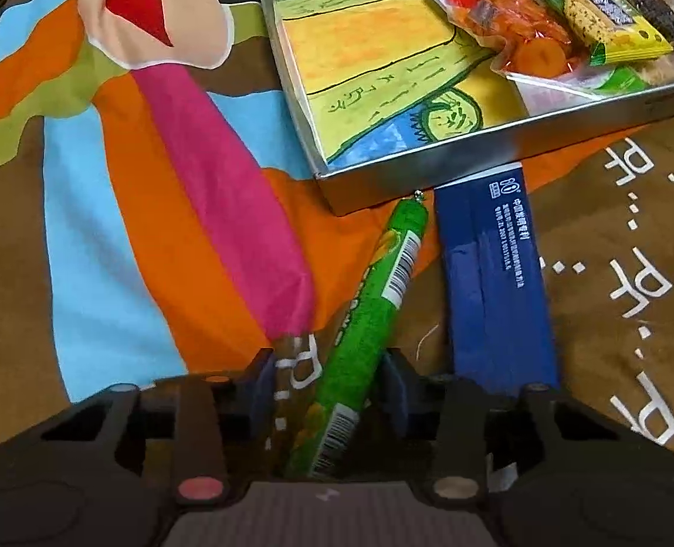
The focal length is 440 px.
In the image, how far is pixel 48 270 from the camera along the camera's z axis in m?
0.161

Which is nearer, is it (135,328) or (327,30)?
(135,328)

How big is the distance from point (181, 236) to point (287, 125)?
0.249 feet

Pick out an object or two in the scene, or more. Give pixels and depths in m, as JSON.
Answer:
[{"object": "metal tray", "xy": [531, 143], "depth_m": 0.183}, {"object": "blanket", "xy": [33, 319], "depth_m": 0.148}]

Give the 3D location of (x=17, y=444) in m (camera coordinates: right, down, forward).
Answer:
(-0.060, 0.033, 0.061)

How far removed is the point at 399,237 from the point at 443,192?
3.9 cm

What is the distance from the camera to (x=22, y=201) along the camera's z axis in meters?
0.176

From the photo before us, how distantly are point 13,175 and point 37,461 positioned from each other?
197 millimetres

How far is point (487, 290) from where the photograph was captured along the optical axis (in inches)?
6.26

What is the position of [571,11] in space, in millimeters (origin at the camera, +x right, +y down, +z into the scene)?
(126, -138, 176)

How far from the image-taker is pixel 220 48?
0.809 ft

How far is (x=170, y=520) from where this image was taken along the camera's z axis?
0.053m

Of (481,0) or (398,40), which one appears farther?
(398,40)

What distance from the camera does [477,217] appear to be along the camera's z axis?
0.592ft

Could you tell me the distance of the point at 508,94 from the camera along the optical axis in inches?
8.26

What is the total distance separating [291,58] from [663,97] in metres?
0.219

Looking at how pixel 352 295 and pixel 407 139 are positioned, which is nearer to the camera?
pixel 352 295

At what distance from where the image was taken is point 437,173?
18.9cm
